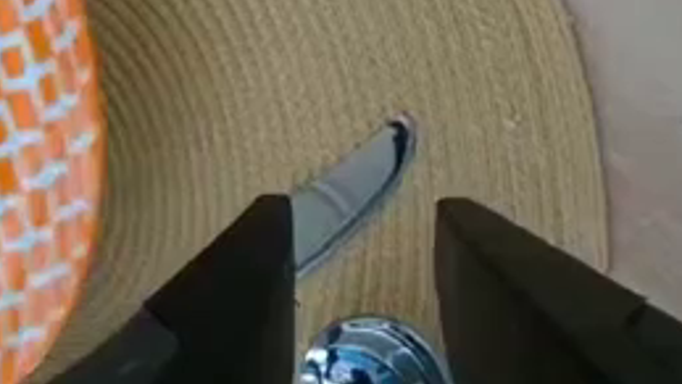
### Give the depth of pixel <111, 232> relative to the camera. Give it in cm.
Approx. 27.4 centimeters

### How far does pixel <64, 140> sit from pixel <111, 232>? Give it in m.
Approx. 0.051 meters

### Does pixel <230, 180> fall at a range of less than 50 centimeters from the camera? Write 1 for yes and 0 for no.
1

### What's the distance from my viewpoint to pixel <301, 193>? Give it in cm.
Approx. 23.6 centimeters

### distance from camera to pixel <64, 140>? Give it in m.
Approx. 0.231 meters

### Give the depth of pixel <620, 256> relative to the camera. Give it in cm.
Approx. 19.8 centimeters

